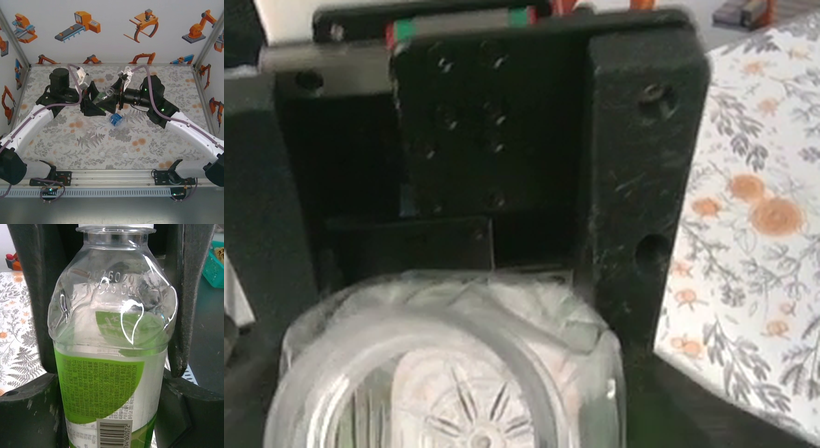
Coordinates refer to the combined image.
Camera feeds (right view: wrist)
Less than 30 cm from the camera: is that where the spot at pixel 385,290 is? Yes.
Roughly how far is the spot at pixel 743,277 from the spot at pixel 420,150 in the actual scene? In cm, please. 45.7
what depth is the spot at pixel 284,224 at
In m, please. 0.144
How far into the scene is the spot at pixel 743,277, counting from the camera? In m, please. 0.571
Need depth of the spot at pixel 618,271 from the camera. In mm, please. 155
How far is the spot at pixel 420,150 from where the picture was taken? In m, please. 0.161
